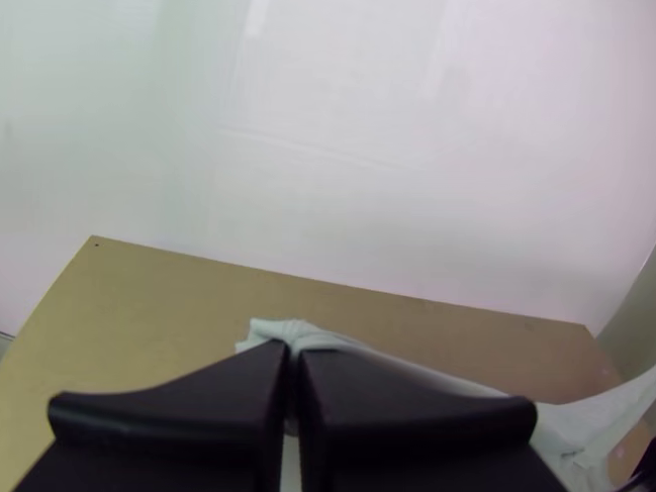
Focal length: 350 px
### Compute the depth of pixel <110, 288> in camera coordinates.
0.425 meters

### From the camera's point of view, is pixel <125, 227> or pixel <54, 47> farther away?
pixel <125, 227>

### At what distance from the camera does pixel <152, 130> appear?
0.445 meters

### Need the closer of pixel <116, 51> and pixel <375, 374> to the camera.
pixel <375, 374>

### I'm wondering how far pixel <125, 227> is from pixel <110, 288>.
0.131 meters

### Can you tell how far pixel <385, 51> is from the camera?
0.440 meters

